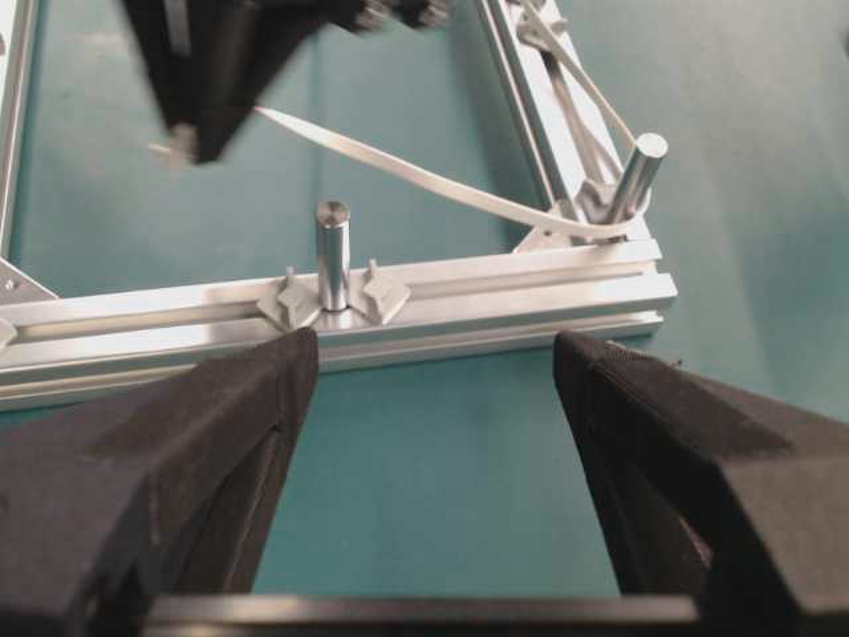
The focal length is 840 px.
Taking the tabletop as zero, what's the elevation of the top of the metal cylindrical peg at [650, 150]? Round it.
0.08 m
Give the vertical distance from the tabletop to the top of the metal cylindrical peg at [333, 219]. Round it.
0.08 m
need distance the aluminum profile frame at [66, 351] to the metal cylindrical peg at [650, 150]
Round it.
0.23 m
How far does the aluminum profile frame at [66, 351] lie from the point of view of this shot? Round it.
0.31 m
